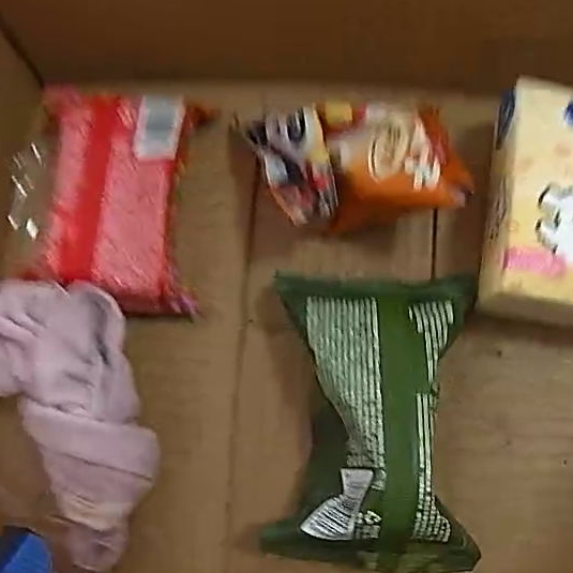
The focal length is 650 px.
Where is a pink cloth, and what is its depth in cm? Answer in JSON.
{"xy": [76, 404], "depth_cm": 23.0}
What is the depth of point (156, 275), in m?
0.258
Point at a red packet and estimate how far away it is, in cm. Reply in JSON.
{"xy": [114, 200], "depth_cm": 25.9}
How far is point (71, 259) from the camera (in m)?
0.252
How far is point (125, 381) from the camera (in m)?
0.242
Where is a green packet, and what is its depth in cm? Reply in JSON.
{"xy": [376, 415], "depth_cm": 22.8}
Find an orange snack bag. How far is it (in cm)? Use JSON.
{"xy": [365, 163], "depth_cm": 25.3}
